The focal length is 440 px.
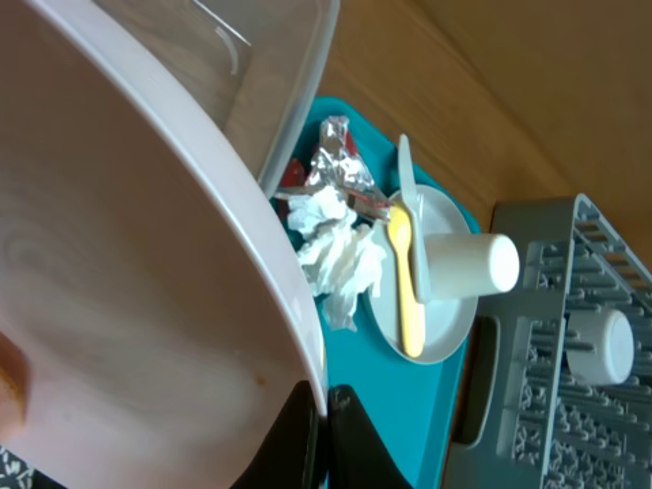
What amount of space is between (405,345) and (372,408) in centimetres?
6.8

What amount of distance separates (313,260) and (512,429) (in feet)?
0.982

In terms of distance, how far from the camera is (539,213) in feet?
1.857

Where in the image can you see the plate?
(91, 204)

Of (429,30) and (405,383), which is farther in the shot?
(429,30)

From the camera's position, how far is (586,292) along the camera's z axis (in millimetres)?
680

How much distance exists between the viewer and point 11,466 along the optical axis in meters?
0.246

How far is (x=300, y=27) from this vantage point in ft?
1.071

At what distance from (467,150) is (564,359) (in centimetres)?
31.5

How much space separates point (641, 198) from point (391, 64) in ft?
1.778

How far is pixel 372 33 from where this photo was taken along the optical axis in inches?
18.66

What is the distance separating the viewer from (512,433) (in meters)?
0.465

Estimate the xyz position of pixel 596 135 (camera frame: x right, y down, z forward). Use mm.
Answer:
(398, -160, 645)

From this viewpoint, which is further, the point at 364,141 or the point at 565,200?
the point at 565,200

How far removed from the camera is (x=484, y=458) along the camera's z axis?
0.469 metres

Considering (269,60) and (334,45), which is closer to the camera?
(269,60)

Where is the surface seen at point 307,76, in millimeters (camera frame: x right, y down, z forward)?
(-12, -109, 287)

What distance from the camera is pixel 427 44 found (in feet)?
1.753
